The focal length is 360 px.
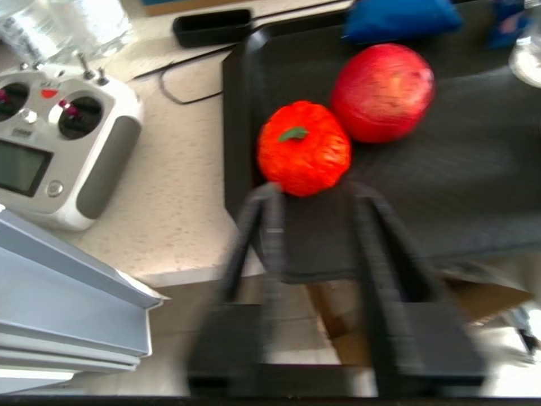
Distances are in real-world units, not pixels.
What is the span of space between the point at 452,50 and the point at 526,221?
0.677ft

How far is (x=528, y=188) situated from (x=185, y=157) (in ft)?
1.10

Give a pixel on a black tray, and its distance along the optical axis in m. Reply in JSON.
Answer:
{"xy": [455, 186], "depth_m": 0.322}

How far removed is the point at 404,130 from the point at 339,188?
0.08 metres

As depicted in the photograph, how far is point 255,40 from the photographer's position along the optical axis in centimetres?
44.0

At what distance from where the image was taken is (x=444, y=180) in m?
0.33

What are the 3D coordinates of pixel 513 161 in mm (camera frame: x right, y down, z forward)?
(225, -38, 326)

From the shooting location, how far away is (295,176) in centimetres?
30.4

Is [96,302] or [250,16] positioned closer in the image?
[96,302]

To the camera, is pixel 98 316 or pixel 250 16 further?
pixel 250 16

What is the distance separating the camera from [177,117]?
0.43 metres

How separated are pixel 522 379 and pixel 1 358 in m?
1.29

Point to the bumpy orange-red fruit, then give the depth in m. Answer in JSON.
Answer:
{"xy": [304, 148], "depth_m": 0.299}

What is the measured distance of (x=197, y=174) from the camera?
1.277 feet

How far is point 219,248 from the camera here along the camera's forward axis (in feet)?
1.13

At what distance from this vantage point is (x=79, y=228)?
347mm

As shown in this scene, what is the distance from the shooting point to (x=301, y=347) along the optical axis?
1.10 metres

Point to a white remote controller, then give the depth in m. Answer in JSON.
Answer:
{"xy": [39, 141], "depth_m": 0.366}

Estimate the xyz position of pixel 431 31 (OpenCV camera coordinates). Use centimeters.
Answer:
(17.8, -19.0, 39.3)

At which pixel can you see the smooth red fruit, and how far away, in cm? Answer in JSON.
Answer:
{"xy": [383, 92], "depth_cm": 30.2}
